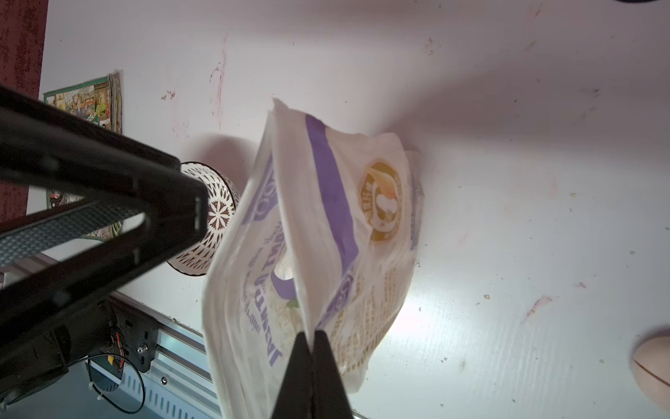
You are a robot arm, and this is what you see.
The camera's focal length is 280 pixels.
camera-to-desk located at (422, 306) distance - 11.3 in
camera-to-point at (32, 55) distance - 18.1 in
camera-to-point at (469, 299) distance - 10.9 in
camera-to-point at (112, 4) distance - 14.6 in
